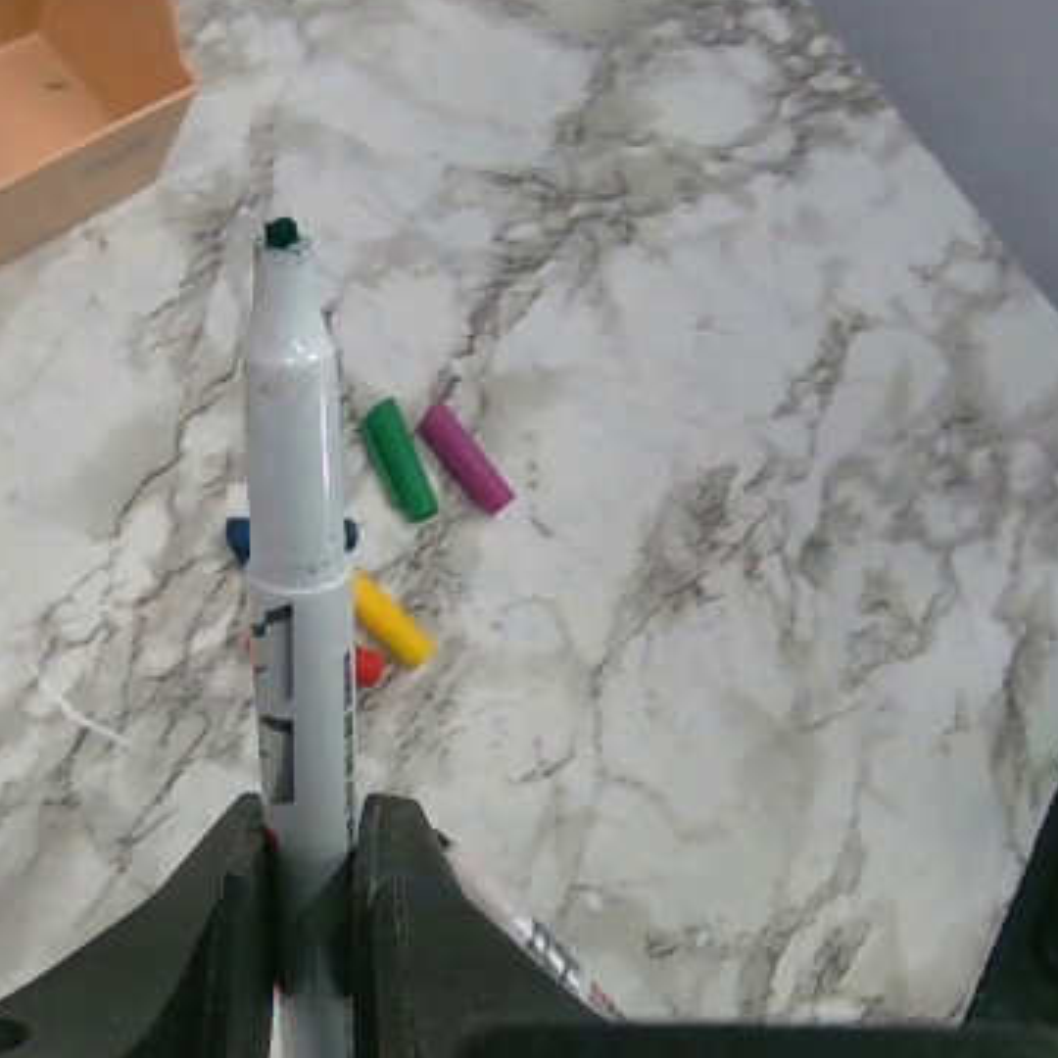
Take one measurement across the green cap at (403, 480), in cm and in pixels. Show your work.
Actual size ≈ 4.1 cm
Edge pixels: (374, 407), (420, 522)
Size in pixels = √((420 − 374)² + (522 − 407)²) = 124 px
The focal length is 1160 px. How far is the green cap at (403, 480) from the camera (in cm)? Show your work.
Depth = focal length × actual size ÷ size in pixels = 1160 × 4.1 ÷ 124 = 38.4 cm
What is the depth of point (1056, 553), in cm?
56.1
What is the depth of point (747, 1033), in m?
0.034
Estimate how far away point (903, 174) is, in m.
0.604
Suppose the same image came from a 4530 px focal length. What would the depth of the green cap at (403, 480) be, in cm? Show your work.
Depth = focal length × actual size ÷ size in pixels = 4530 × 4.1 ÷ 124 = 149.8 cm
